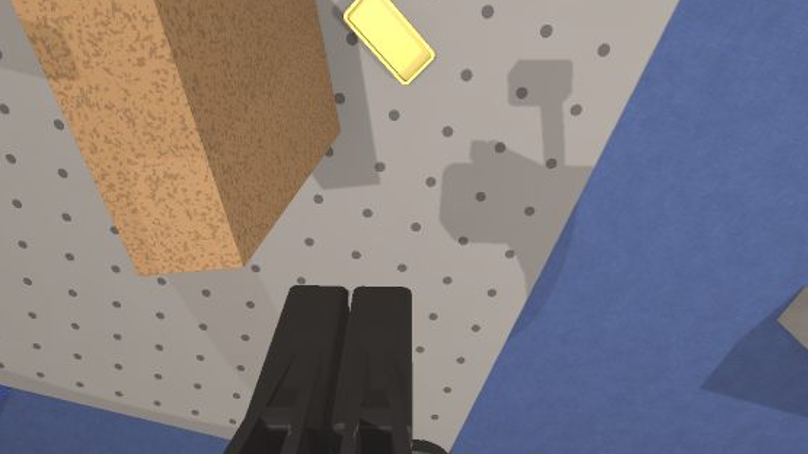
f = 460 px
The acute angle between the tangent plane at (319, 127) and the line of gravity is 0 degrees.
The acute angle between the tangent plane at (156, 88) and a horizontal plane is 0 degrees.
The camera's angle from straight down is 26 degrees.
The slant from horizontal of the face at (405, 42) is 0 degrees.
